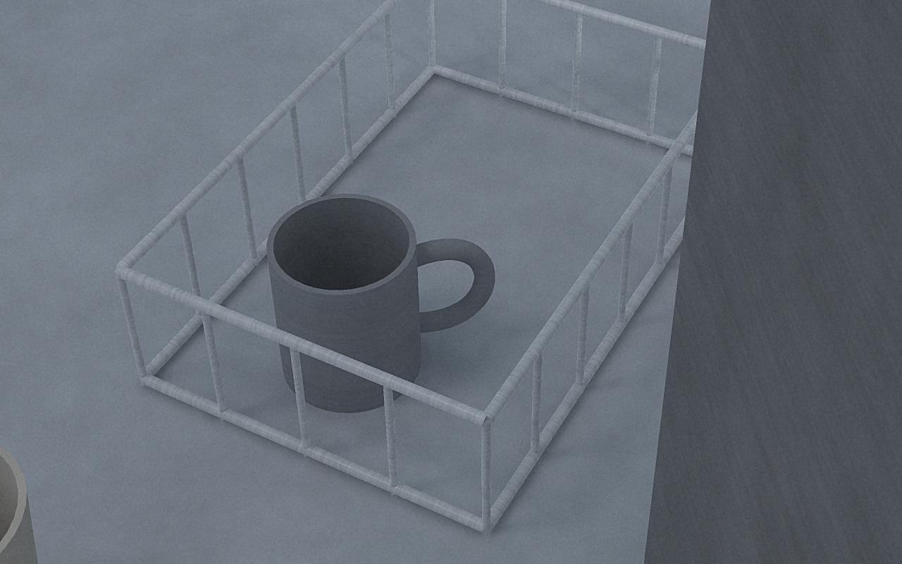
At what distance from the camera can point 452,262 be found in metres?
0.788

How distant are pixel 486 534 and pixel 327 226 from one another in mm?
162

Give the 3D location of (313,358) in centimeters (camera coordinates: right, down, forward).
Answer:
(-6.2, 3.4, 69.5)

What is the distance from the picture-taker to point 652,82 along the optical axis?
82.5 centimetres

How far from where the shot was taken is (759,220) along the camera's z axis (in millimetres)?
405

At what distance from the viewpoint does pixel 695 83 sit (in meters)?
0.893

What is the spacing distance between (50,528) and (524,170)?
1.049 feet

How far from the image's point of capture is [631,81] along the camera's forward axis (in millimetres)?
895

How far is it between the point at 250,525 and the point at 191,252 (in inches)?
5.38

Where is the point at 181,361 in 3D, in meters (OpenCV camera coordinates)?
(-0.130, 0.038, 0.741)

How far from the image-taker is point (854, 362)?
343 mm

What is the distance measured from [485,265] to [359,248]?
6.4 cm

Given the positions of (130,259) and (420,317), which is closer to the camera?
(130,259)

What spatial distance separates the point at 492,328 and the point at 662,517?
0.665 ft

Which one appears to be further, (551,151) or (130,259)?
(551,151)

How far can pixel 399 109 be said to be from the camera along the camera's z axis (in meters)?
0.873

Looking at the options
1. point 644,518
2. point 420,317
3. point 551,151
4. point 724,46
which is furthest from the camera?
point 551,151

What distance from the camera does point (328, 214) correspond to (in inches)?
28.10

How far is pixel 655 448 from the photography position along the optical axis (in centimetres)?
69.8

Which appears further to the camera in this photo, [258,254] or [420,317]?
[258,254]

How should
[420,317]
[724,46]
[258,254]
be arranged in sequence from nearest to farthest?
[724,46]
[420,317]
[258,254]

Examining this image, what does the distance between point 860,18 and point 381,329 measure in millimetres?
392

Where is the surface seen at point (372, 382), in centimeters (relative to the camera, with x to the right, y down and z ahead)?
(-3.6, 4.6, 70.4)
